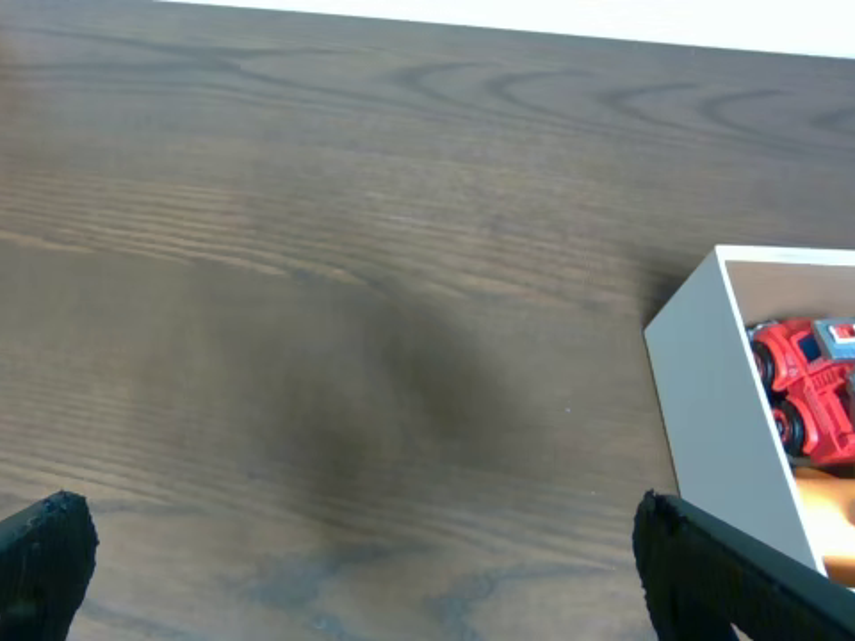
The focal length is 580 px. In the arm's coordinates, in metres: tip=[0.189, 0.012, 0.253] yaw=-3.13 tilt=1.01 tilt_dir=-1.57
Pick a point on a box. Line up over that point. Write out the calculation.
Box: at (752, 285)
Spot straight below the gripper: (349, 633)
Offset right in the picture ~ 0.246 m
Offset up in the picture ~ 0.187 m
Picture right, in the arm's axes = (cos(yaw), sin(yaw)) = (cos(-3.13), sin(-3.13)) = (-1.000, -0.012)
Picture up, in the arm's axes = (-sin(yaw), cos(yaw)) = (0.012, -1.000)
Move = offset right * picture right + offset up * picture up = 0.246 * (-1.000, -0.012) + 0.187 * (0.012, -1.000) = (-0.244, -0.190) m
Target = tip + move = (0.189, 0.012) + (-0.244, -0.190) = (-0.055, -0.178) m
Distance to move = sqrt((-0.244)**2 + (-0.190)**2) = 0.309 m
Already lined up (within 0.02 m)? 0.309 >= 0.02, so no
